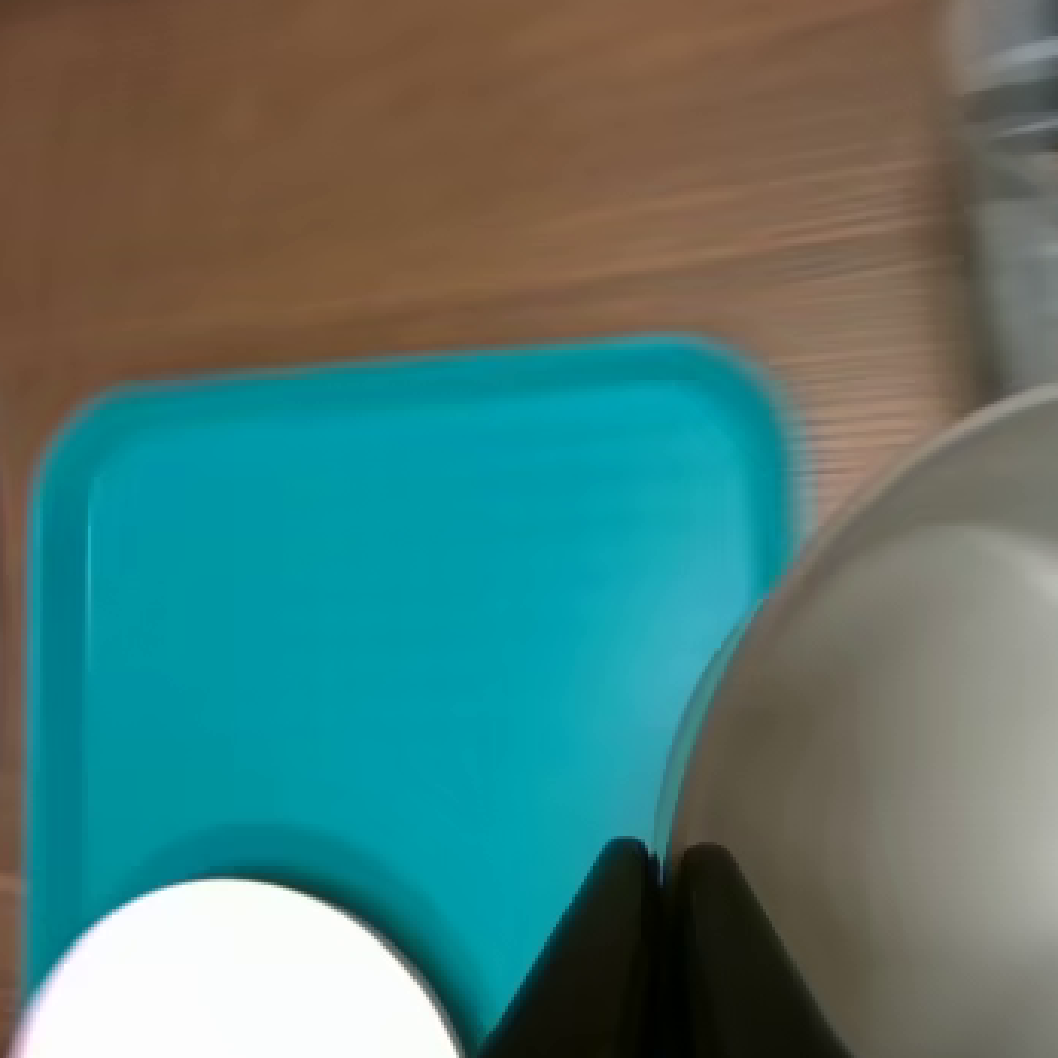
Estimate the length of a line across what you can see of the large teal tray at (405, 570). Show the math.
Physical size ≈ 21.8 cm
Edges: (405, 952), (414, 359)
Size in pixels = sqrt((414 - 405)^2 + (952 - 359)^2) = 593 px
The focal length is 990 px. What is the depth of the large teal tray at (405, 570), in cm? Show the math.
Distance = focal length * physical size / size in pixels = 990 * 21.8 / 593 = 36.4 cm
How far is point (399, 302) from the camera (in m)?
0.383
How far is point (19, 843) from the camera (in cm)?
39.9
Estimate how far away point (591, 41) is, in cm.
37.5
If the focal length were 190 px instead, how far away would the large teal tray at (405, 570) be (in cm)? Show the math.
Distance = focal length * physical size / size in pixels = 190 * 21.8 / 593 = 7.0 cm
